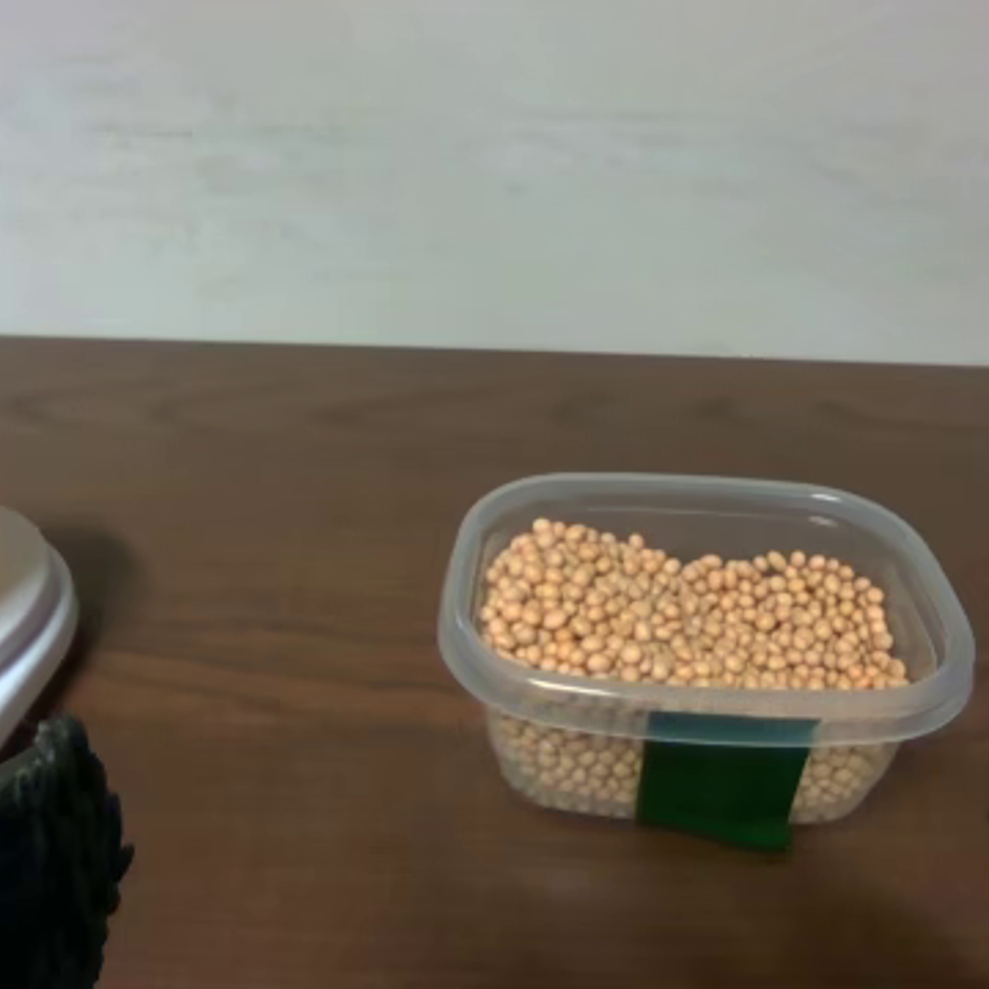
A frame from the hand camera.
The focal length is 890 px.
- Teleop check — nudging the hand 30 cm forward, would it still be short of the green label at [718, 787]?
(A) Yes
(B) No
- B
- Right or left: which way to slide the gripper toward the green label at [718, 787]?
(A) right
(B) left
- A
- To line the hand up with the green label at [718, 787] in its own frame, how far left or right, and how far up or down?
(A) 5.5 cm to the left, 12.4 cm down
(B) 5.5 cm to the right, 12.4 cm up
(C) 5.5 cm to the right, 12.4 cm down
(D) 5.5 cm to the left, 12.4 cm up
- C
